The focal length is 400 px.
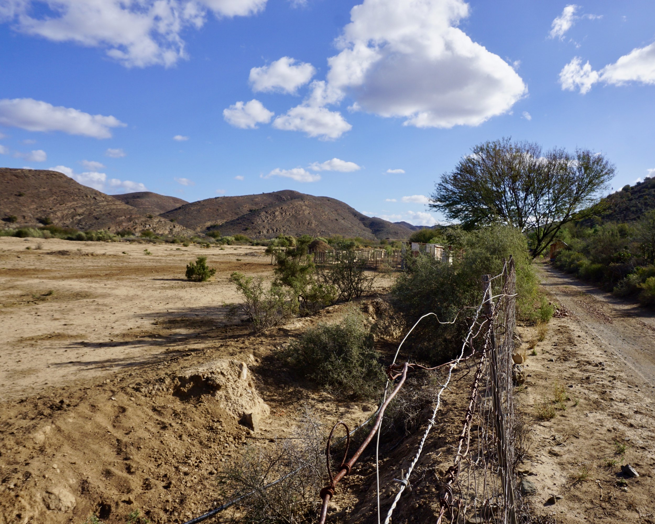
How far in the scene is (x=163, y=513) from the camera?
4156 millimetres

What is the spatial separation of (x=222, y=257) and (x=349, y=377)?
31060mm

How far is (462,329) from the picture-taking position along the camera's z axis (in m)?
7.95

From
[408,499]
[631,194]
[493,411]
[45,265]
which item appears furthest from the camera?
[631,194]

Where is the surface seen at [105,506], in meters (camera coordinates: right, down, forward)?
(-2.30, 2.53, 4.10)

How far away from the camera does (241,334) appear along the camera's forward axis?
992 centimetres

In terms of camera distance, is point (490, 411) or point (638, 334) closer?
point (490, 411)

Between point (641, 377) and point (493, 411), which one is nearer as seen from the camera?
point (493, 411)

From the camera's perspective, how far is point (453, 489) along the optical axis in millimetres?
3467

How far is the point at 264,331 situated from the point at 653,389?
7376 millimetres

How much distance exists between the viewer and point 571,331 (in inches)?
441

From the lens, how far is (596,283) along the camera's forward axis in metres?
22.4

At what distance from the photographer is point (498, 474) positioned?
3316mm

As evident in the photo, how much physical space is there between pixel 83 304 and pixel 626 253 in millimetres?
26732

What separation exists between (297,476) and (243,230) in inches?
3023

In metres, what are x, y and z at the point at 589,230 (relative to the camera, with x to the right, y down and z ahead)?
(29.26, -3.56, 44.22)

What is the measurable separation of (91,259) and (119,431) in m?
25.5

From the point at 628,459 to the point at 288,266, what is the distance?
877 cm

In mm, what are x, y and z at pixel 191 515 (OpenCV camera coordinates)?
(-1419, 2655, 4141)

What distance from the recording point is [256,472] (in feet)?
12.4

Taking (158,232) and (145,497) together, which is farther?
(158,232)

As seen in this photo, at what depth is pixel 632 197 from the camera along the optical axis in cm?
4891

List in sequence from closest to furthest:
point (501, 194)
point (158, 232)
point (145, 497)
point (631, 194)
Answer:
1. point (145, 497)
2. point (501, 194)
3. point (631, 194)
4. point (158, 232)
